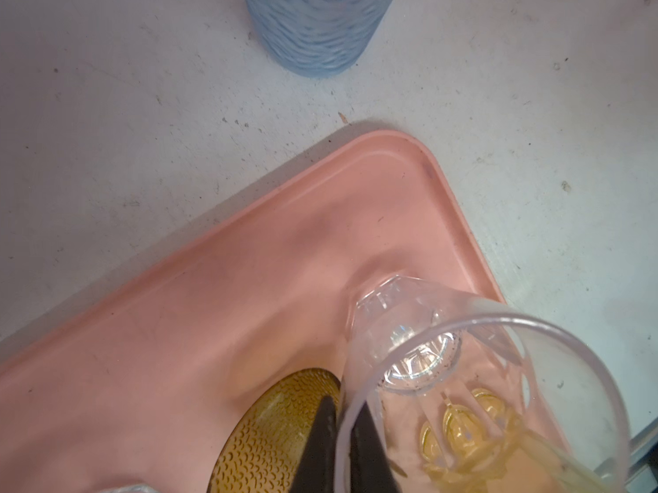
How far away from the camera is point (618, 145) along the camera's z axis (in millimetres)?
189

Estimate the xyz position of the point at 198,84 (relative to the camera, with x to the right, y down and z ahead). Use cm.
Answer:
(-6.7, -7.9, 15.7)

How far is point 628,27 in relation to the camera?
0.183 m

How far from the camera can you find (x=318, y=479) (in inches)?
2.50

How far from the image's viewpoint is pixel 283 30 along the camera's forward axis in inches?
4.93

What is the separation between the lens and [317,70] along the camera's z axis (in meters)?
0.154

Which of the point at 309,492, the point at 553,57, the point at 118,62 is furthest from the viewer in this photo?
the point at 553,57

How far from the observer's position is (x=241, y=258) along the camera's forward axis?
0.536ft

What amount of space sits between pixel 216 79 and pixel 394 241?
0.126 metres

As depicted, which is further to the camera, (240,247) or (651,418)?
(651,418)

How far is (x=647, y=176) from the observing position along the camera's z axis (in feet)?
0.636

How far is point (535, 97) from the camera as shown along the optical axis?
7.07 inches

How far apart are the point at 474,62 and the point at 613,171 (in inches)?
4.69

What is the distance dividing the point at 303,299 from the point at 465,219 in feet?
0.341

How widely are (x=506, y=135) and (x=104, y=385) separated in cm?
26.5

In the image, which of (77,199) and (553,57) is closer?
(77,199)

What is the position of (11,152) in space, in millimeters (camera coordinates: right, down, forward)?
(-153, -43, 150)
